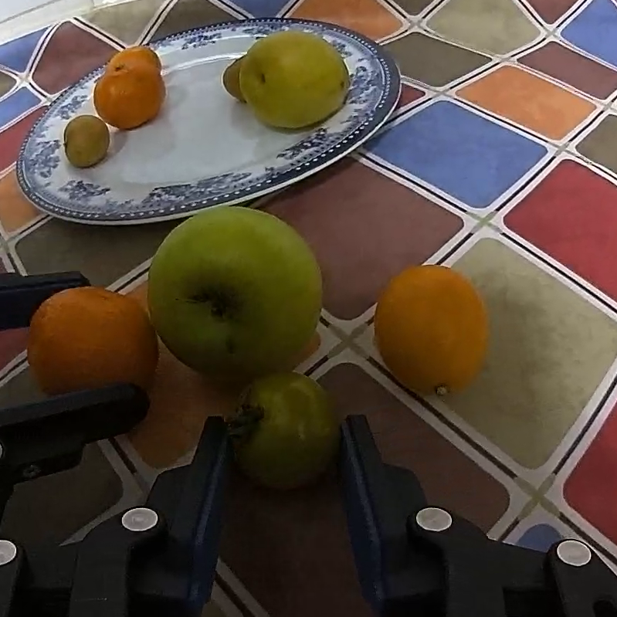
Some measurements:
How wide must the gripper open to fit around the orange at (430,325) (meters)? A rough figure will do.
Best guess: 0.03 m.
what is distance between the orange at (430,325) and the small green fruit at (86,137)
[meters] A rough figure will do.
0.19 m
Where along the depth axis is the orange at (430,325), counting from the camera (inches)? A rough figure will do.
Looks like 5 in.
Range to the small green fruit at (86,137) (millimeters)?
I'd say 219 mm.
